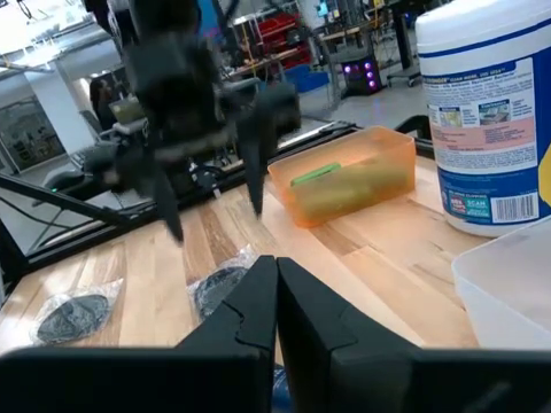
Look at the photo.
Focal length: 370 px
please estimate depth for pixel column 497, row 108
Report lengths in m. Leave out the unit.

0.320

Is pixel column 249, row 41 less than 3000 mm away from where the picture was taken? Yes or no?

No.

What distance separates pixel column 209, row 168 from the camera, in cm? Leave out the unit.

78.8

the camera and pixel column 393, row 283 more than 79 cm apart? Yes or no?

No.

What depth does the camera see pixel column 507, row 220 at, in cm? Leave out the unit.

36.2

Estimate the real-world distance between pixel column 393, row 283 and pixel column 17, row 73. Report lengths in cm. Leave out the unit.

528.8

